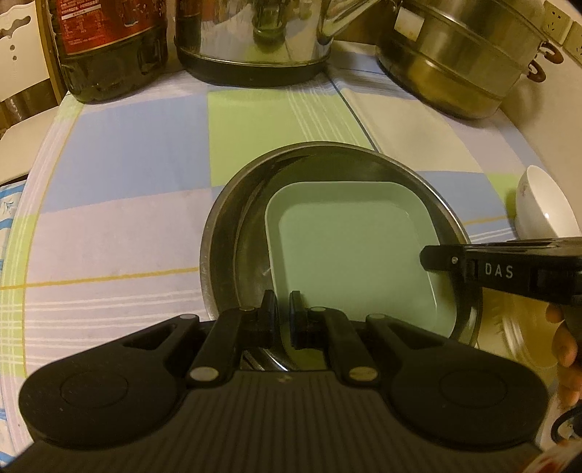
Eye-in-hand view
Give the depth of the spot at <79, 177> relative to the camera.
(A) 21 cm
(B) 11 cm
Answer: A
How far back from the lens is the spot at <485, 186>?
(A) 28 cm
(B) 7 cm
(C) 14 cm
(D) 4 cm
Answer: A
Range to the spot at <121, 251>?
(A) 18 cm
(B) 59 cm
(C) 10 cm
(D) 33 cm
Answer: A
